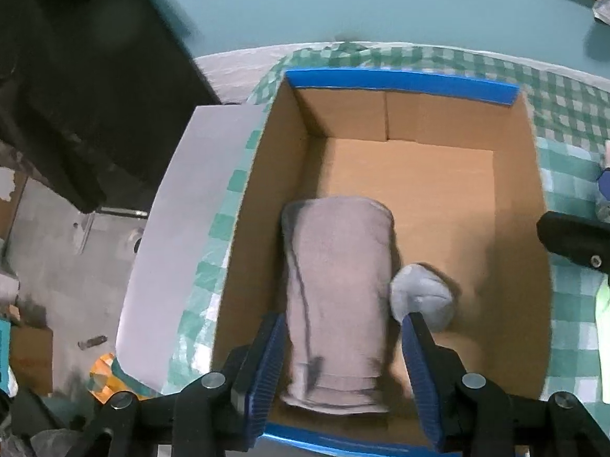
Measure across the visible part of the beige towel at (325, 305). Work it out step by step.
Real size: about 9.1 cm
Edge pixels: (287, 305), (388, 305)
Apparent size = 388 - 287 = 101 px
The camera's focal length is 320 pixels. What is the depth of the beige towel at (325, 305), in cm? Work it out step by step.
Depth = focal length * real size / apparent size = 320 * 9.1 / 101 = 28.8 cm
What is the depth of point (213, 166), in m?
0.39
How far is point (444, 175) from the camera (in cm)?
33.9
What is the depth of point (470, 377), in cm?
7.6
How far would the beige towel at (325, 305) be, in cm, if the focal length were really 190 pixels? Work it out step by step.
Depth = focal length * real size / apparent size = 190 * 9.1 / 101 = 17.1 cm
